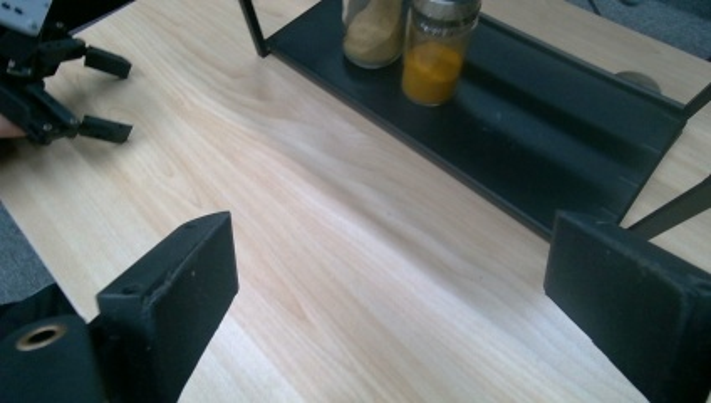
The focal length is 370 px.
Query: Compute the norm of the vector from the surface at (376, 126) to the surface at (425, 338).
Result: 8.2 in
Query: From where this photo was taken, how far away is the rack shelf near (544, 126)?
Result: 14.1 in
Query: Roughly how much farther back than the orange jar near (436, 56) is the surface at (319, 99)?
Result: 2.8 in
